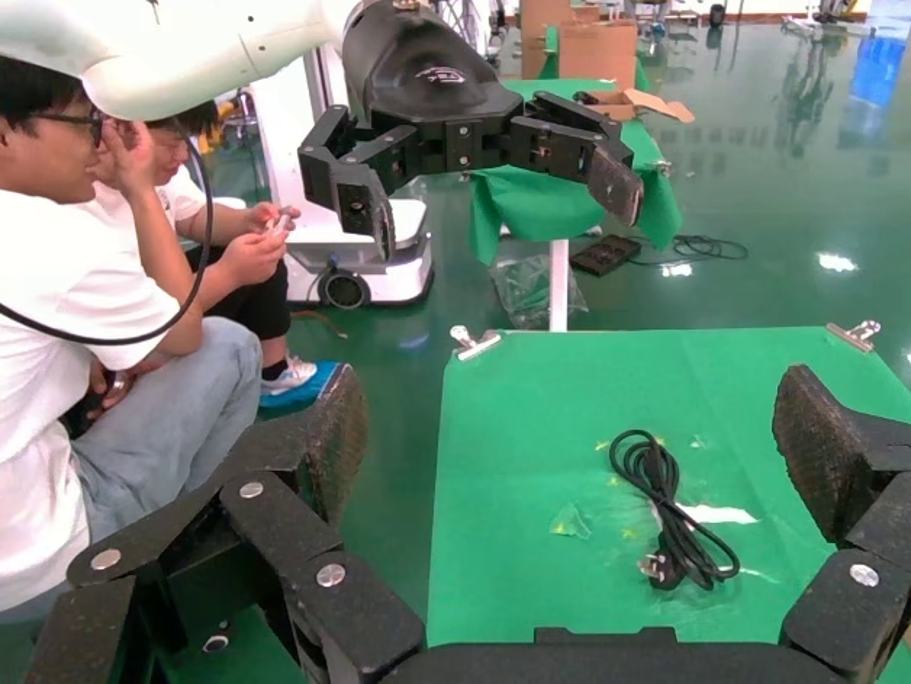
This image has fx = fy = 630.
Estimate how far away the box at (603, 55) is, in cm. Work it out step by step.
Actual size ≈ 43.3 cm
Endpoints: (560, 55), (636, 55)
Size in the image = 636 − 560 = 76 px
Depth = focal length × actual size ÷ size in the image = 630 × 43.3 ÷ 76 = 358.9 cm
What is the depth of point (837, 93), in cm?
483.3
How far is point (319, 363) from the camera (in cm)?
221.1
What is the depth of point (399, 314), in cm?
261.9
